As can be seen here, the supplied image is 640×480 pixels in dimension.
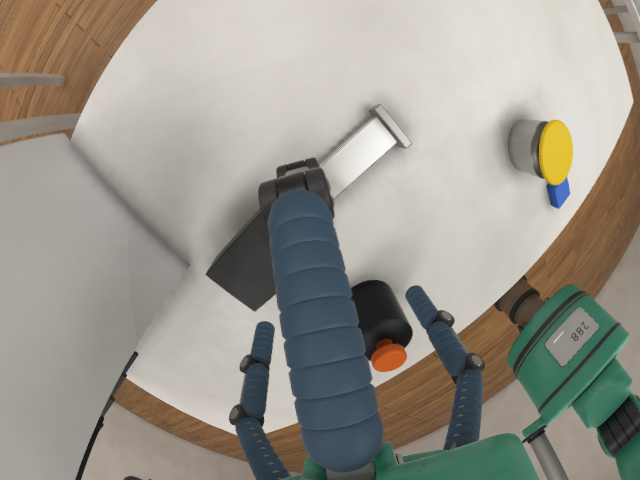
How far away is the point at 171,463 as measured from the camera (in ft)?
6.319

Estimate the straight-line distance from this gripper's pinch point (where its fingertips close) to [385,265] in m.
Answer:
0.226

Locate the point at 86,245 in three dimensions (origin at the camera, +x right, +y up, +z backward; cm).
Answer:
(-28.7, -0.7, -20.3)

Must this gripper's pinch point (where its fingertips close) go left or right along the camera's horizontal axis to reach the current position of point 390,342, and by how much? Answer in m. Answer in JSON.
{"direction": "right", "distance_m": 0.090}

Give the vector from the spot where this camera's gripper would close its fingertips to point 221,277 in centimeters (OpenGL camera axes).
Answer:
(-12.4, -1.9, -9.9)

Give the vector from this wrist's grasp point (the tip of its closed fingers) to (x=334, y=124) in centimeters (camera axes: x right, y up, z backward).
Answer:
(1.1, 17.2, -11.2)

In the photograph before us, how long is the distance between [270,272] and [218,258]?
0.208 feet

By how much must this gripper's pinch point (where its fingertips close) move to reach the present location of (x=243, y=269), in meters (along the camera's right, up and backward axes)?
(-0.095, -0.008, -0.096)

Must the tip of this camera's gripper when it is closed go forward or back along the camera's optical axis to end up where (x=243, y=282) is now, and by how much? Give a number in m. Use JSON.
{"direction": "forward", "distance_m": 0.103}

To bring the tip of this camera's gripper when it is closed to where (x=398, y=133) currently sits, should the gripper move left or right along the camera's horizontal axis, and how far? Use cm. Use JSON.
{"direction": "right", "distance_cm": 8.9}

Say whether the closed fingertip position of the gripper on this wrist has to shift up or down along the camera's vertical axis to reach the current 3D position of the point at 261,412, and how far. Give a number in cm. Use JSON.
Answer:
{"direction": "down", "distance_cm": 7.8}

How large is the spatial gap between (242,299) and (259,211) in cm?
11.2

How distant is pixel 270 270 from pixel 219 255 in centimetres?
6.9

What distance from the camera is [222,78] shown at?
0.248m

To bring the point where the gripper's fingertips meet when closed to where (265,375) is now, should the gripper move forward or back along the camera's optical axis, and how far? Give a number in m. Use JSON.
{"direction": "back", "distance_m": 0.031}

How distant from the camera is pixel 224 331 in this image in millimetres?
418

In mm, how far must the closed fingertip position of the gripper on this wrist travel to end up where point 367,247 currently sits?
199

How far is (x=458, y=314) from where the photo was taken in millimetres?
445

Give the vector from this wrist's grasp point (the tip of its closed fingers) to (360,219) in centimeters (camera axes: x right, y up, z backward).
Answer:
(5.0, 5.5, -16.8)

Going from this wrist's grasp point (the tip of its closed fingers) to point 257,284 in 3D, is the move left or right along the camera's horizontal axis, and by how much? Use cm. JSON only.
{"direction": "left", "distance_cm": 8.1}
